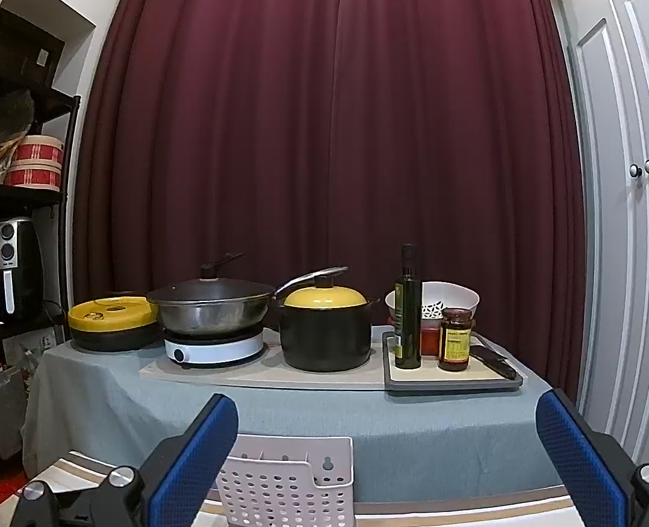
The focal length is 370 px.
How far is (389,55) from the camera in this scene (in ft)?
3.507

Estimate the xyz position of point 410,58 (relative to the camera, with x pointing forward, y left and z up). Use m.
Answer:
(1.083, -0.259, 0.699)

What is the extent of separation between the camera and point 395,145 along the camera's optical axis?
3.597ft

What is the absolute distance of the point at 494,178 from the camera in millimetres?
1050

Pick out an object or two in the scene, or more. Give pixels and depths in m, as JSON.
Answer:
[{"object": "holder", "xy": [289, 490], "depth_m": 0.404}]

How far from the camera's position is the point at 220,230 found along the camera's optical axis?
1247 mm

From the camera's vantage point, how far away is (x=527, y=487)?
0.549 metres

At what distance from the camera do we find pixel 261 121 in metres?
1.152

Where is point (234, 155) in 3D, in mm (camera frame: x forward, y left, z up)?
(1212, 317, 371)

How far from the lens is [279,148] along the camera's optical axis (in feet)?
3.858

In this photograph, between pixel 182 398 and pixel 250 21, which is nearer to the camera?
pixel 182 398

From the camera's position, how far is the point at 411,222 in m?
1.124

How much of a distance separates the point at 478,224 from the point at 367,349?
21.45 inches

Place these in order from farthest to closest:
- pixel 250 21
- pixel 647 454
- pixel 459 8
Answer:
pixel 250 21
pixel 459 8
pixel 647 454

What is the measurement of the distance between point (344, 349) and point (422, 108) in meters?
0.804

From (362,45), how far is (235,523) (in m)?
1.298

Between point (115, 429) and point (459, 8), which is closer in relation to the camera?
point (115, 429)

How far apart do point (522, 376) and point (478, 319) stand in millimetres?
456
